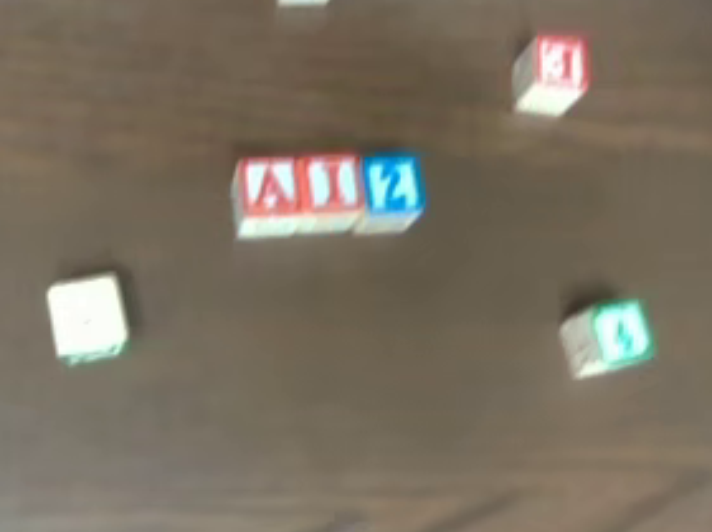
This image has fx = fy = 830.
What width must the gripper clear to close on the wooden cube at [551, 69]? Answer: 40 mm
Planning a pinch grasp on the green-faced cube at [82, 300]: how wide is it? Answer: 31 mm
Estimate depth: the white-and-green cube at [606, 335]. Answer: 409 mm
The white-and-green cube at [606, 335]: how wide? Answer: 41 mm
Find the distance between the green-faced cube at [82, 300] and the camera. Answer: 364 mm
